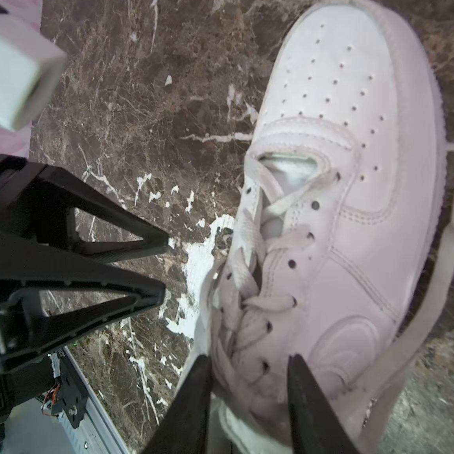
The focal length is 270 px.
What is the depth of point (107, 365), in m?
0.361
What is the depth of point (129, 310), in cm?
14.6
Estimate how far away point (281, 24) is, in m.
0.193
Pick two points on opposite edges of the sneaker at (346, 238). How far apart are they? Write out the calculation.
Real size ≈ 11.8 cm
Endpoints: (239, 204), (453, 272)
Apparent size = √((453 − 239)² + (272 − 204)²) = 225 px
